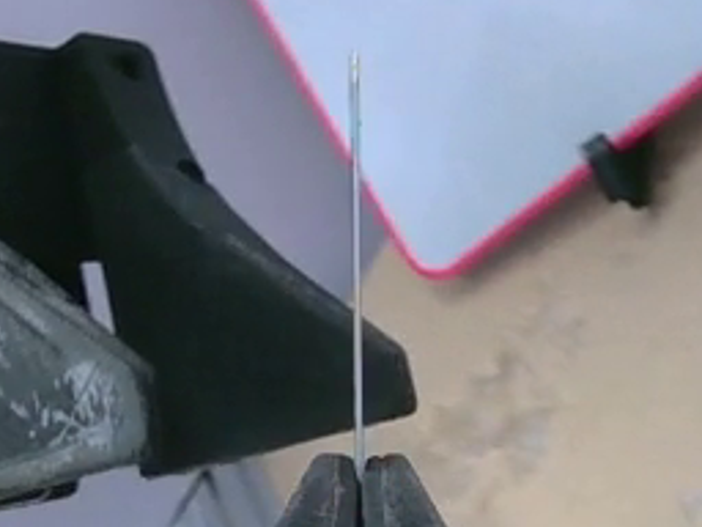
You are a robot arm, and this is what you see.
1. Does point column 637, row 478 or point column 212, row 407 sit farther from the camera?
Of the pair point column 637, row 478 and point column 212, row 407, the one farther out is point column 637, row 478.
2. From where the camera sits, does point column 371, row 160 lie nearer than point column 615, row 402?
no
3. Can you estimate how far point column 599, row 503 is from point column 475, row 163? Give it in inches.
Between point column 475, row 163 and point column 599, row 503, the distance is 7.5 in.
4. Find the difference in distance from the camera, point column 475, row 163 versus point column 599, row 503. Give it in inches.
Point column 475, row 163 is farther from the camera than point column 599, row 503 by 4.3 in.
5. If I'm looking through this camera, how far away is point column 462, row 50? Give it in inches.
The z-distance from the camera to point column 462, row 50 is 23.1 in.
